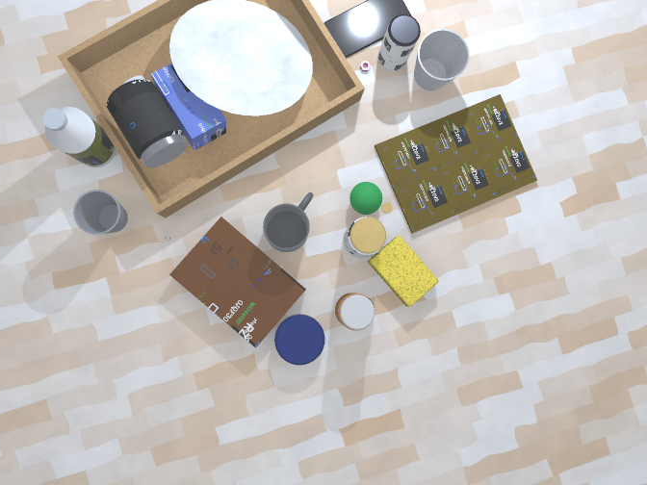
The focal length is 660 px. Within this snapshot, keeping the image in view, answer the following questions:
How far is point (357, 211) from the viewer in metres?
1.142

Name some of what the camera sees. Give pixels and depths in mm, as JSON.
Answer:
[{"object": "mug", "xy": [287, 225], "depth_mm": 1164}, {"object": "jar", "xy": [146, 122], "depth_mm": 1034}, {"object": "sponge", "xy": [403, 271], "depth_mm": 1138}, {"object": "plate", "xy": [241, 57], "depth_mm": 1136}]

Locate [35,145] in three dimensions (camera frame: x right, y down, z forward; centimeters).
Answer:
(-49.0, -16.5, 115.6)

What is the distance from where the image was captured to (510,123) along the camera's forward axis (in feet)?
3.902

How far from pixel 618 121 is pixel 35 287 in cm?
107.6

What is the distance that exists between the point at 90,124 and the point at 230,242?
28.4cm

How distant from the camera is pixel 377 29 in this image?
1.190 m

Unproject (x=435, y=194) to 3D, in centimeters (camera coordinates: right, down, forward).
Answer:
(20.0, -8.5, 117.4)

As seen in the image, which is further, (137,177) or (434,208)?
(434,208)

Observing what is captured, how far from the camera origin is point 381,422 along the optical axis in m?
1.155

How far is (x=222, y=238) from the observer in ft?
3.700

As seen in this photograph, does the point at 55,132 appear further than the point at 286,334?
No

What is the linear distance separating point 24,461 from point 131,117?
0.595 meters

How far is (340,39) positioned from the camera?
1185 mm

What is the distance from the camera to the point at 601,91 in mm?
1211

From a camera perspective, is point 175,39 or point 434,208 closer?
point 175,39

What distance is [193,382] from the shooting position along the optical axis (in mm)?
1144

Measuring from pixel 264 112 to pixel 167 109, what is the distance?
153 millimetres
